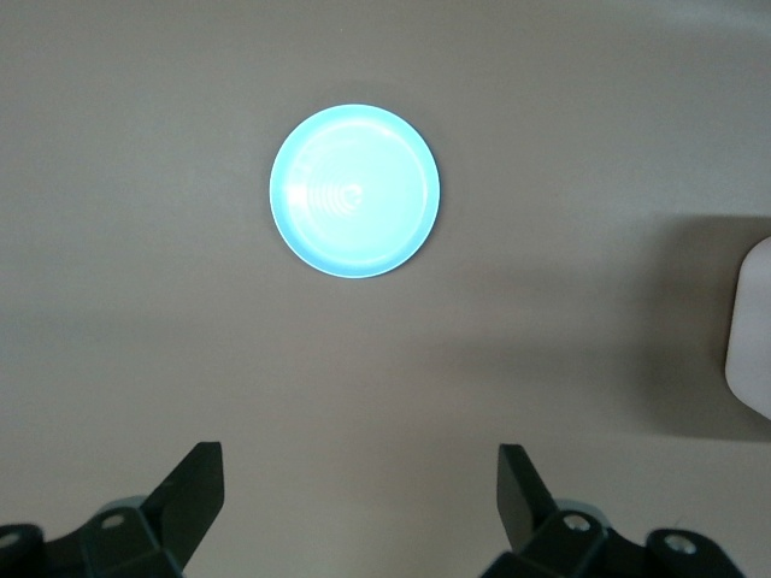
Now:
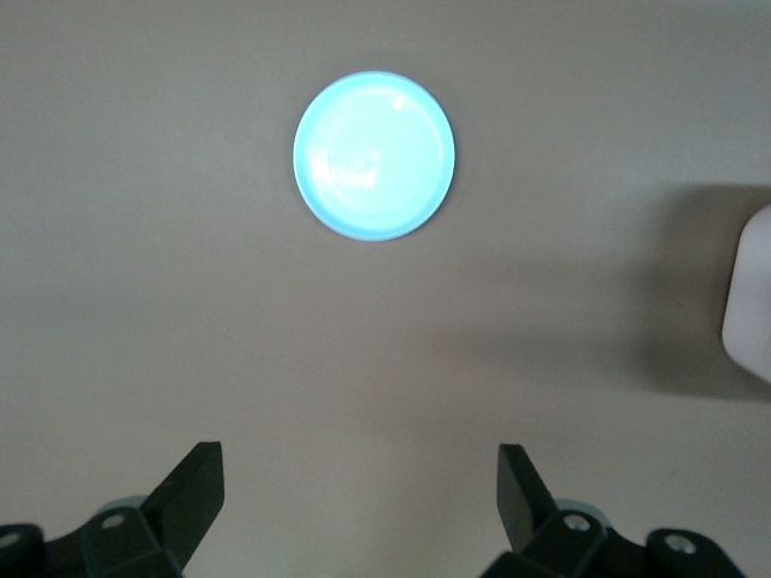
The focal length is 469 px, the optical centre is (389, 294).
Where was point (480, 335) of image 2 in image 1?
[471, 375]
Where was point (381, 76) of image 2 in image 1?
[361, 109]
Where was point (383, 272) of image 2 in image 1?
[368, 311]
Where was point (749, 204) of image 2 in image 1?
[749, 234]
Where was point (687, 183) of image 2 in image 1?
[682, 213]
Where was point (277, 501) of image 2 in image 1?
[258, 557]
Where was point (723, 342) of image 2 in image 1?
[727, 379]
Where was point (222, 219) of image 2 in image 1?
[196, 257]
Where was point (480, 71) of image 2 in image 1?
[464, 101]
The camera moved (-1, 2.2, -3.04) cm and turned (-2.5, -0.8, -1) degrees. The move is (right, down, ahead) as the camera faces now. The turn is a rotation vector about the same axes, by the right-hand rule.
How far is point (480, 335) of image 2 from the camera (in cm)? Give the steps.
Match in image 1: (471, 375)
Lens distortion: small
With the camera's turn undone = (471, 375) rotated by (2.5, 0.8, 1) degrees = (476, 356)
Parallax in y = 356 − 335 = 21 px
Pixels from centre = 356 − 294 = 62 px
Depth = (focal length × move down − pixels from centre × move ahead) / parallax = (469 × 2.2 − 62 × (-3.04)) / 21 = (1031.8 − (-188.48)) / 21 = 1220.28 / 21 = 58.1 cm
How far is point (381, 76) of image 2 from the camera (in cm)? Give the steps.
Match in image 1: (361, 109)
Lens distortion: small
With the camera's turn undone = (361, 109) rotated by (2.5, 0.8, 1) degrees = (371, 85)
Parallax in x = 371 − 381 = -10 px
Pixels from centre = 371 − 389 = -18 px
Depth = (focal length × move right − pixels from centre × move ahead) / parallax = (469 × (-1) − (-18) × (-3.04)) / (-10) = (-469 − 54.72) / (-10) = -523.72 / (-10) = 52.4 cm
